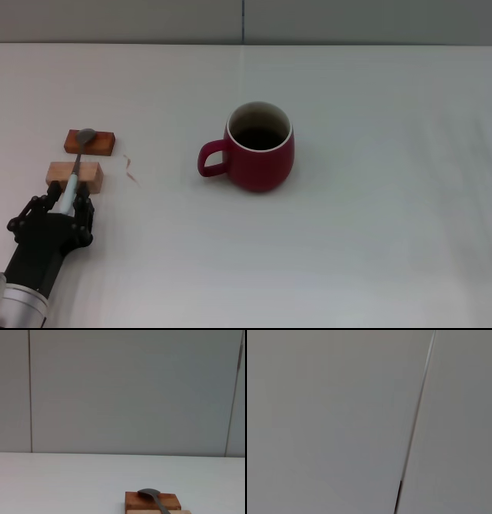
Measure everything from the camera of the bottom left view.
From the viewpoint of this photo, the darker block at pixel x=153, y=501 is 258 mm away.
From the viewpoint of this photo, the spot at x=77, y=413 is 453 mm away.
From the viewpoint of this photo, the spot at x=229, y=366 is 460 mm away.
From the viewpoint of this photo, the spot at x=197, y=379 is 460 mm away.
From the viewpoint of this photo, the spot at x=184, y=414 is 472 mm away.
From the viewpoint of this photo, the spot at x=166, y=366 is 449 mm away.
